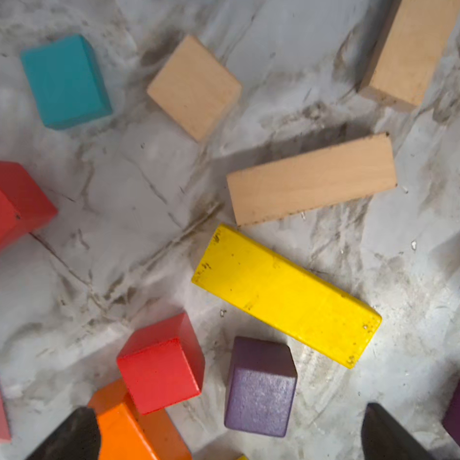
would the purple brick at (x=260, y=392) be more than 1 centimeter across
Yes
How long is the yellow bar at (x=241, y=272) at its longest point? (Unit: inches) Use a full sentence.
Along its longest axis, the yellow bar at (x=241, y=272) measures 3.5 inches.
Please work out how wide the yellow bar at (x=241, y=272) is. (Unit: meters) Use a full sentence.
The width of the yellow bar at (x=241, y=272) is 0.029 meters.
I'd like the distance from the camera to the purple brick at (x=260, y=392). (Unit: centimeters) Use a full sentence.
Measured from the camera, the purple brick at (x=260, y=392) is 14.9 centimeters away.
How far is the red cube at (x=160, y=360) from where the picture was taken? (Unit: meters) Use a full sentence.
Looking through the camera, the red cube at (x=160, y=360) is about 0.147 meters away.
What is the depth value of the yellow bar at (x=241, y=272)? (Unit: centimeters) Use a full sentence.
The yellow bar at (x=241, y=272) is at a depth of 15.3 centimeters.
